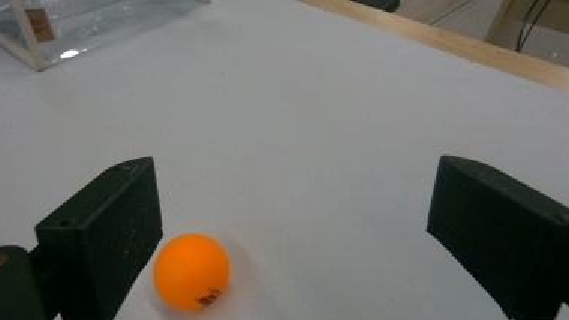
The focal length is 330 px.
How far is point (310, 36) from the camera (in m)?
0.391
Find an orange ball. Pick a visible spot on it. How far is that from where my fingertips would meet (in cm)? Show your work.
Where the fingertips would meet: at (297, 198), depth ≈ 11.2 cm
Orange ball: at (192, 265), depth ≈ 16.4 cm
Forward = object depth − fingertip depth = 16.4 − 11.2 = 5.2 cm
Right of the fingertips ≈ -4.9 cm
Down from the fingertips ≈ 3.7 cm
Straight-line distance = √(forward² + right² + down²) = √(5.2² + (-4.9)² + 3.7²) = 8.0 cm
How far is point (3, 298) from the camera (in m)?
0.053
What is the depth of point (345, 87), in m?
0.316
